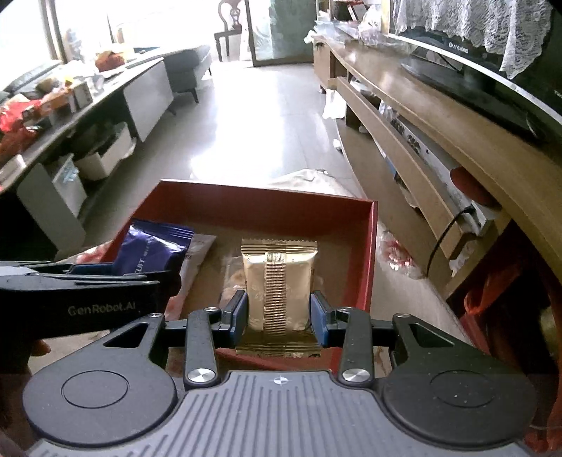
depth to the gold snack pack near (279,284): 13.2 cm
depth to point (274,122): 117.1 cm
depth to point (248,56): 229.4 cm
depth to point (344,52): 67.7 cm
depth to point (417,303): 24.7 cm
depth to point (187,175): 92.8 cm
